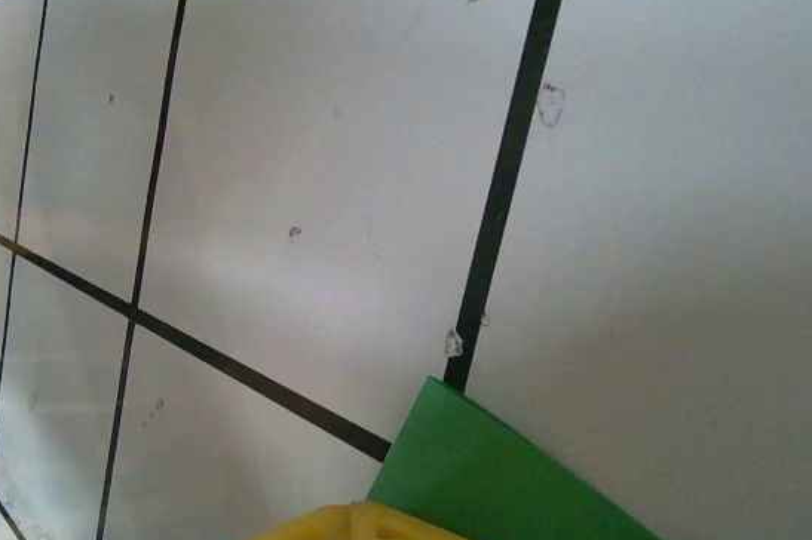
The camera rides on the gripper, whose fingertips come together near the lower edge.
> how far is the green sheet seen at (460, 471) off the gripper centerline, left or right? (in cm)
I'd say 1.6 cm right.
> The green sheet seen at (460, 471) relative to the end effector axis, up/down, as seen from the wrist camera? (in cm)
Jog 1.6 cm up.
